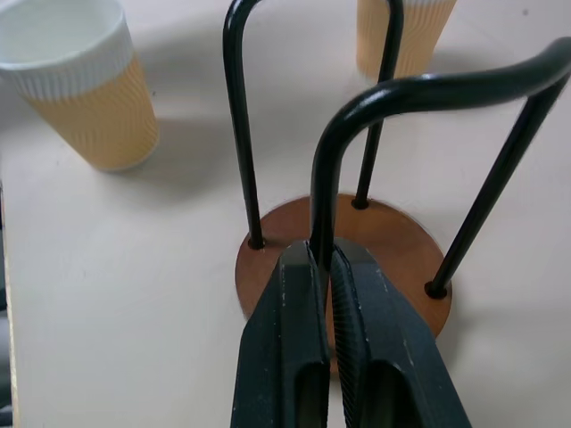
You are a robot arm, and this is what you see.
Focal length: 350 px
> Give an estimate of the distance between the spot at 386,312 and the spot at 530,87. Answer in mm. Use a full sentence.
Measured in 3D, the distance from the spot at 386,312 to the spot at 530,87 is 48 mm.
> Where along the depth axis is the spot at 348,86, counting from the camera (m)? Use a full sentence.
The camera is separated from the spot at 348,86 by 0.275 m.
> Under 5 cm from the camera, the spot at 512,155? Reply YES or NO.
NO
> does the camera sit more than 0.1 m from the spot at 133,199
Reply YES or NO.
YES
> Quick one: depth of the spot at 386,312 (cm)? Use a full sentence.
Seen from the camera, the spot at 386,312 lies at a depth of 6.6 cm.
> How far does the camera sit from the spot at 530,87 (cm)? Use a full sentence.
Measured from the camera, the spot at 530,87 is 6.2 cm away.
